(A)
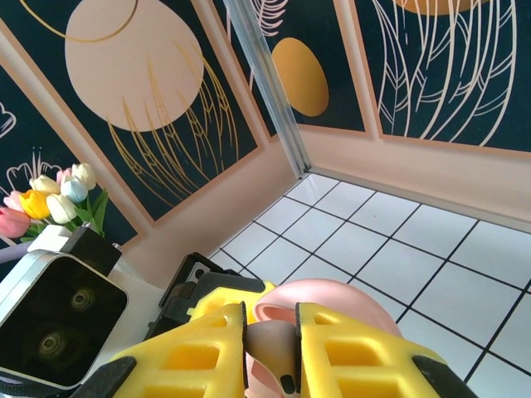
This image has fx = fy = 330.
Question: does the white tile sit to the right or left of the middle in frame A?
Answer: right

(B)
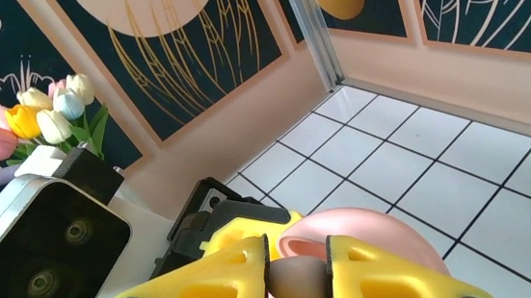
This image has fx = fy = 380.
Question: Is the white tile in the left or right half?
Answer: right

